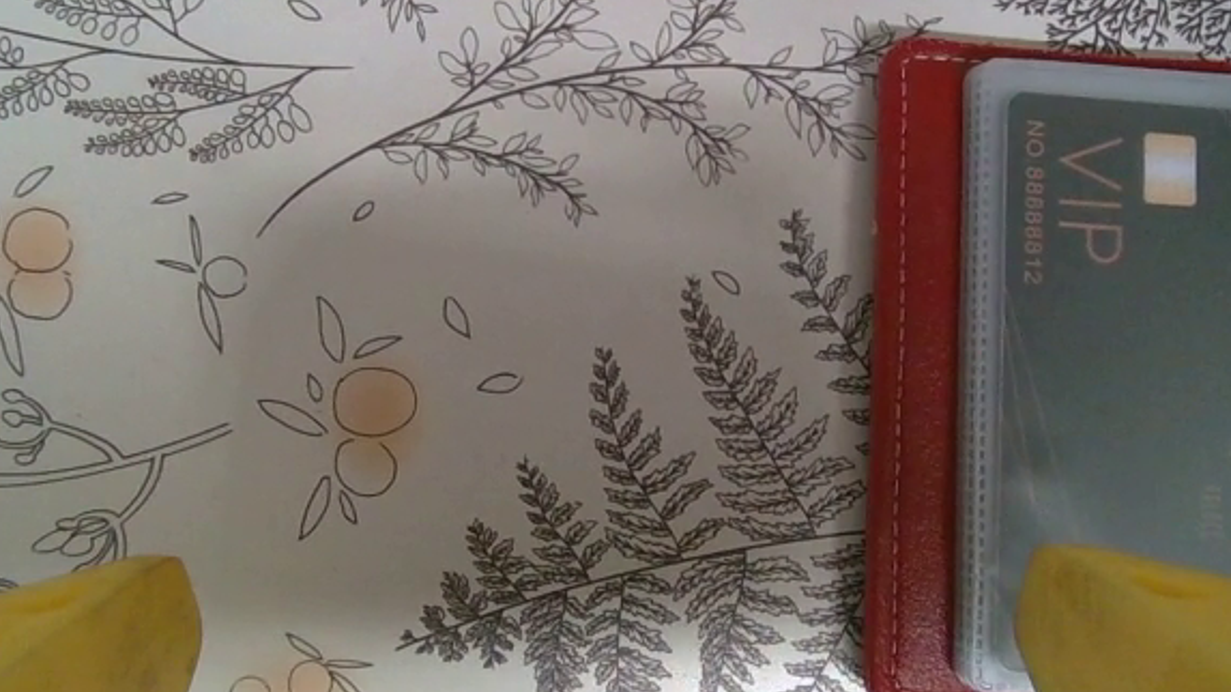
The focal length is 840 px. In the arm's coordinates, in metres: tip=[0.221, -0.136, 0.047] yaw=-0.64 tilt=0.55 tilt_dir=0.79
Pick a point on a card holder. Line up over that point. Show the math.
Card holder: at (918, 411)
Spot straight below the gripper: (588, 525)
Offset right in the image ≈ 0.051 m
Offset up in the image ≈ 0.017 m
Image right, in the arm's axes = (cos(yaw), sin(yaw)) = (cos(-0.64), sin(-0.64)) = (0.802, -0.597)
Image up, in the arm's axes = (-sin(yaw), cos(yaw)) = (0.597, 0.802)
Move = offset right × image right + offset up × image up = 0.051 × (0.802, -0.597) + 0.017 × (0.597, 0.802) = (0.051, -0.017) m
New position = tip + move = (0.221, -0.136) + (0.051, -0.017) = (0.272, -0.153) m
Length of the move = √(0.051² + (-0.017)²) = 0.054 m
Lined up already (within 0.02 m)? 0.054 ≥ 0.02, so no
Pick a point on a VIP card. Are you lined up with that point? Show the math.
VIP card: at (1113, 261)
Spot straight below the gripper: (588, 525)
Offset right in the image ≈ 0.081 m
Offset up in the image ≈ 0.039 m
Image right, in the arm's axes = (cos(yaw), sin(yaw)) = (cos(-0.64), sin(-0.64)) = (0.802, -0.597)
Image up, in the arm's axes = (-sin(yaw), cos(yaw)) = (0.597, 0.802)
Move = offset right × image right + offset up × image up = 0.081 × (0.802, -0.597) + 0.039 × (0.597, 0.802) = (0.088, -0.017) m
New position = tip + move = (0.221, -0.136) + (0.088, -0.017) = (0.309, -0.153) m
Length of the move = √(0.088² + (-0.017)²) = 0.090 m
Lined up (within 0.02 m)? 0.090 ≥ 0.02, so no
